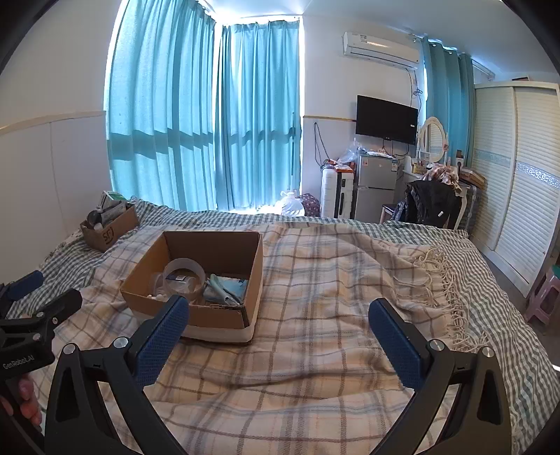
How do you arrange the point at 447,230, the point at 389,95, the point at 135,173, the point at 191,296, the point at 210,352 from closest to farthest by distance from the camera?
1. the point at 210,352
2. the point at 191,296
3. the point at 447,230
4. the point at 135,173
5. the point at 389,95

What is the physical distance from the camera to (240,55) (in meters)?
1.803

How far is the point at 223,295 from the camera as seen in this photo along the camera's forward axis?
13.27 inches

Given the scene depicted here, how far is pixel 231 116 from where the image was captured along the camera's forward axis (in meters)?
2.142

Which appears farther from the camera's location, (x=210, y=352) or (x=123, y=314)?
(x=123, y=314)

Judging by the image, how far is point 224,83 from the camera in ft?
6.344

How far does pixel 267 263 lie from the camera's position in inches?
19.98

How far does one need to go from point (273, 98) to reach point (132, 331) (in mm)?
2441

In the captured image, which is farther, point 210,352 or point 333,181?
point 333,181

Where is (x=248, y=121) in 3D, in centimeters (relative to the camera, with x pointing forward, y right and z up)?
(216.8, -35.6, 126.8)

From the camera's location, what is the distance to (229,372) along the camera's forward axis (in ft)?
0.861

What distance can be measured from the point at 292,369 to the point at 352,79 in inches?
97.64

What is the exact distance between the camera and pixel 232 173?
242.9cm

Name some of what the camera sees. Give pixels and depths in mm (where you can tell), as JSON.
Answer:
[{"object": "wardrobe", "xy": [518, 182]}, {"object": "pale teal clip", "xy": [222, 291], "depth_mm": 343}, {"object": "white tape ring", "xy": [184, 275]}, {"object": "chair", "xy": [463, 205], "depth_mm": 1701}]

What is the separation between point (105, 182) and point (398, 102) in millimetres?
2638

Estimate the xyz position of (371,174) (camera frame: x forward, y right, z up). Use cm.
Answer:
(184.5, 85.7, 56.7)

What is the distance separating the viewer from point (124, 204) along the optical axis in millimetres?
628

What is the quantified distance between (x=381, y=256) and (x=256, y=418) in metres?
0.419
